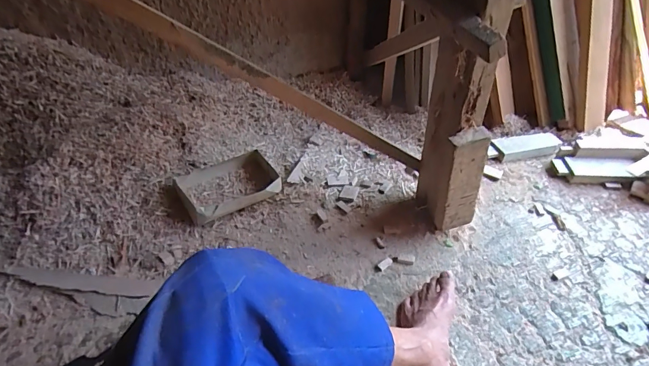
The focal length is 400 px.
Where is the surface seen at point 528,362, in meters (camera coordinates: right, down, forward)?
(0.361, 0.317, 0.701)

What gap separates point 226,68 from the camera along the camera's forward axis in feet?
2.065

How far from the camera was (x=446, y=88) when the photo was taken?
28.52 inches

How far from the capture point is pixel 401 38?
0.978 m

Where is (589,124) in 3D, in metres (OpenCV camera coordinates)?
(0.784, -0.172, 1.164)

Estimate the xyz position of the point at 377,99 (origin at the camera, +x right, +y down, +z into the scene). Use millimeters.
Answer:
(176, -278, 1314)

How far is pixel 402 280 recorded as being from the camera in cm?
81.7

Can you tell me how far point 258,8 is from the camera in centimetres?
116.2

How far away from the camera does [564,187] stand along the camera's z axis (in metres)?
1.024

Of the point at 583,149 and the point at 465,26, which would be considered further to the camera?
the point at 583,149

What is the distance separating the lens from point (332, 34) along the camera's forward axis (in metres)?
1.267

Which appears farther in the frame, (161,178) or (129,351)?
(161,178)

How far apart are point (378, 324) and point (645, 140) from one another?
100.9cm

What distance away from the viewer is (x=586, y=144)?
106.5cm

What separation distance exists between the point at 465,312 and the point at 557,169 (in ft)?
1.760

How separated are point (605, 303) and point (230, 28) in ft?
3.682

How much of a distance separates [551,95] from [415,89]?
0.415 m

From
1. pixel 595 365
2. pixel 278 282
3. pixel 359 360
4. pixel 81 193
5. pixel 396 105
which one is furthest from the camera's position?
pixel 396 105

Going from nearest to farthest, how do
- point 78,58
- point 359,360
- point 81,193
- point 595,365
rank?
1. point 359,360
2. point 595,365
3. point 81,193
4. point 78,58

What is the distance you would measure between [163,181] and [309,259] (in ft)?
1.297

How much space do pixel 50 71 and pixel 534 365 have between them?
47.70 inches

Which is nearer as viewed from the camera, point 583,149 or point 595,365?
point 595,365

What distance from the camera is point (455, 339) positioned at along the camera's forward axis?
731mm
